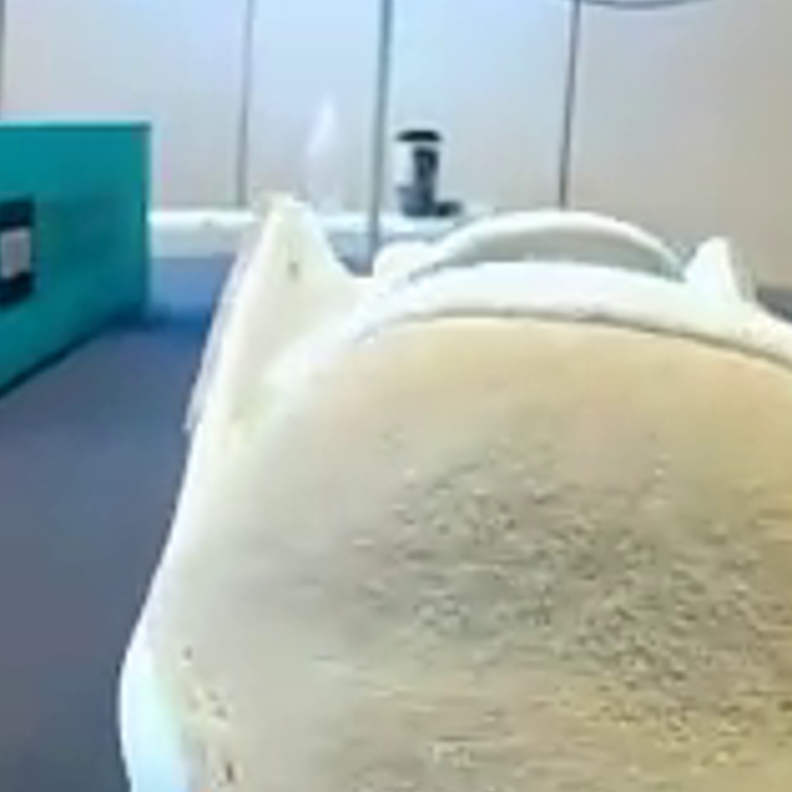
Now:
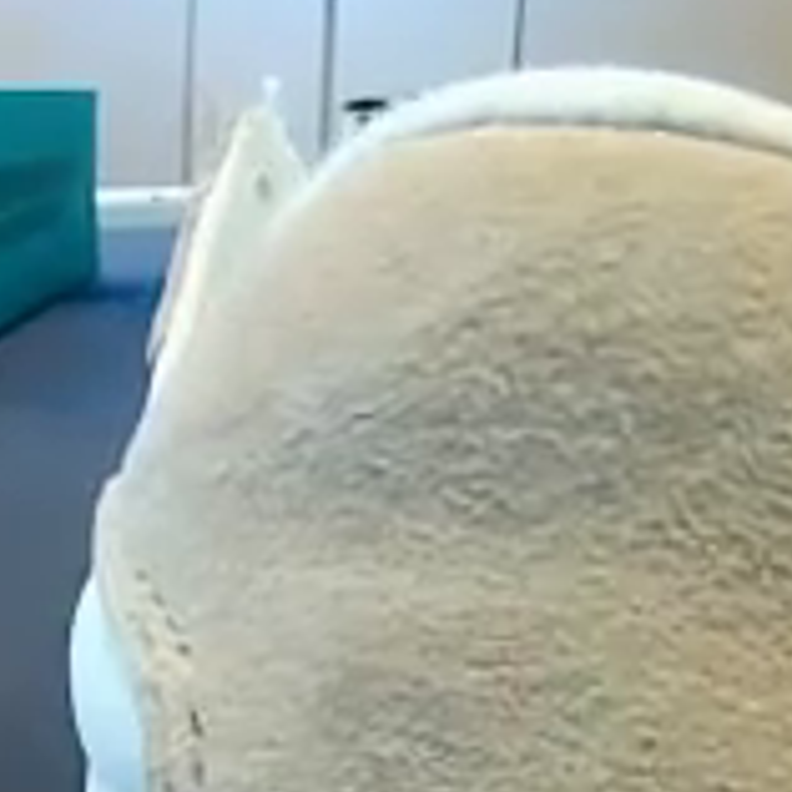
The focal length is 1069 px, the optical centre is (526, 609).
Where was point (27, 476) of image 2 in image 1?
[78, 501]
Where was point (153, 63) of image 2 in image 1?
[211, 83]
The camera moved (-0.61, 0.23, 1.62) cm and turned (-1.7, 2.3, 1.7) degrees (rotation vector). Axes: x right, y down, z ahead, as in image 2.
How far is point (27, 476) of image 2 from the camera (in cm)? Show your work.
Match in image 1: (78, 501)
Lens distortion: too large to triangulate
Depth ≈ 33.5 cm
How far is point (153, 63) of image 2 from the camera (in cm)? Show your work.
Match in image 1: (211, 83)
Lens distortion: too large to triangulate
Depth ≈ 210.3 cm
